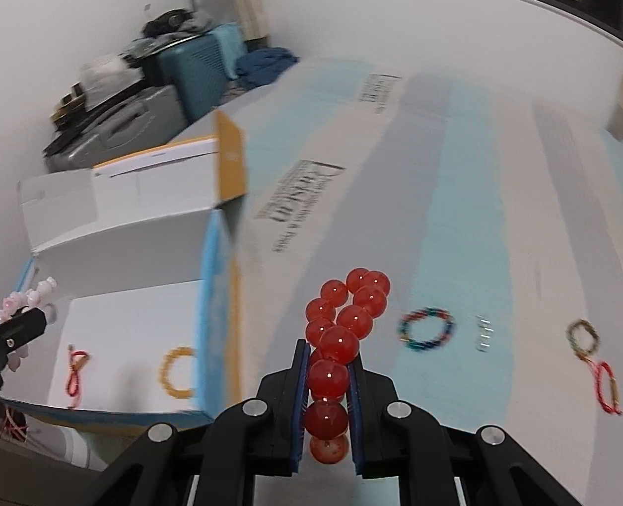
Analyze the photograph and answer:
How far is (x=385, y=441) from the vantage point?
0.06 m

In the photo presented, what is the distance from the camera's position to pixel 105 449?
0.26 meters

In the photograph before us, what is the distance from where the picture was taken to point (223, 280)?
0.33 metres

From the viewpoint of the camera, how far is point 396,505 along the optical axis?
21.3cm

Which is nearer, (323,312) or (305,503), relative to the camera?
(323,312)

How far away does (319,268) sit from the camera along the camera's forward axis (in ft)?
1.38

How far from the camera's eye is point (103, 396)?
0.990 feet

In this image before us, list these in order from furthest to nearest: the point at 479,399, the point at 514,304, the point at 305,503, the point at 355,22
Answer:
the point at 355,22, the point at 514,304, the point at 479,399, the point at 305,503

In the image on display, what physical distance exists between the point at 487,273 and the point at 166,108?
3.199ft

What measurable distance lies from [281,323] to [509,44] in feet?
3.79

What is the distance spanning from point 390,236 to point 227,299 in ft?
0.85

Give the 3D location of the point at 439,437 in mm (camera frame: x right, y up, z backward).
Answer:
(30, -43, -57)

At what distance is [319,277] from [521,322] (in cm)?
28.3

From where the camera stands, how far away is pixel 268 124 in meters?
0.77

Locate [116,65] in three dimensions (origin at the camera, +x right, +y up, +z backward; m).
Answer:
(-0.592, 0.572, -0.651)

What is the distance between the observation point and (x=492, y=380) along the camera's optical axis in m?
0.28

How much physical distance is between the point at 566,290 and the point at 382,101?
28.35 inches

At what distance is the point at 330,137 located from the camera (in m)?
0.69

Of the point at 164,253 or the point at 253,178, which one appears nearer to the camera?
the point at 164,253

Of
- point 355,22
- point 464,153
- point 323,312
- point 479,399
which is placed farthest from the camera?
point 355,22

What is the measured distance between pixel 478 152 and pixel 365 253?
0.44m

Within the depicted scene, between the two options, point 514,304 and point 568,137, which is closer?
point 514,304

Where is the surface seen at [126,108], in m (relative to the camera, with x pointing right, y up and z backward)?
(-0.561, 0.444, -0.725)
